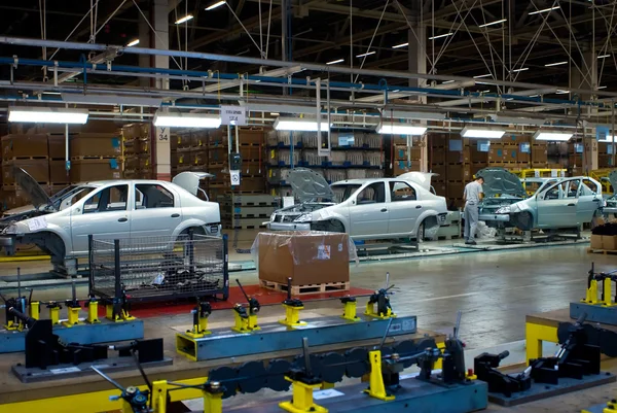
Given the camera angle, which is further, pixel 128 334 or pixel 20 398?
pixel 128 334

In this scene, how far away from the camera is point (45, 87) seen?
40.8 feet

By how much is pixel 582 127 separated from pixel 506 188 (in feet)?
9.80

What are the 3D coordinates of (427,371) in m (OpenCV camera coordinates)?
(0.56, 0.77, 3.50)

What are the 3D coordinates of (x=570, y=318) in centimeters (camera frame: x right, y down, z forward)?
(196, 84, 558)

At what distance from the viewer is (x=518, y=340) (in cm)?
741

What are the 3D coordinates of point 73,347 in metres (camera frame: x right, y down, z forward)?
(-1.56, 0.93, 4.94)

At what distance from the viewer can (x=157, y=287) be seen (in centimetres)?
831

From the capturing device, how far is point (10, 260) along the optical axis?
15320 mm

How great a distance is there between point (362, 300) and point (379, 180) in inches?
244

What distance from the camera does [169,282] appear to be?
8391mm

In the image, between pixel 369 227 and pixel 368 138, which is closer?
pixel 369 227

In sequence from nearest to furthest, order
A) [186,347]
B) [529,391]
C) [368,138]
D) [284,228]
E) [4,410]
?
[529,391] → [4,410] → [186,347] → [284,228] → [368,138]

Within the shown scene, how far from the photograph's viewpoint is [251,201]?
2144 centimetres

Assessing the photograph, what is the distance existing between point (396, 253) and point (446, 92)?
391 centimetres

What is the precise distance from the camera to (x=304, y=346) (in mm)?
3152

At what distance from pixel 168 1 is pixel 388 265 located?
870 cm

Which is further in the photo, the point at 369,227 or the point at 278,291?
the point at 369,227

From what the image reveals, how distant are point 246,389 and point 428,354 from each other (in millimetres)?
863

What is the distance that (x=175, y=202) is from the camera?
13.0 m

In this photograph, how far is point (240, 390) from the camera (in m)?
3.47

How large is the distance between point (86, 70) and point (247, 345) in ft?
28.4

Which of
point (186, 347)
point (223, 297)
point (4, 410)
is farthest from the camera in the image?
point (223, 297)
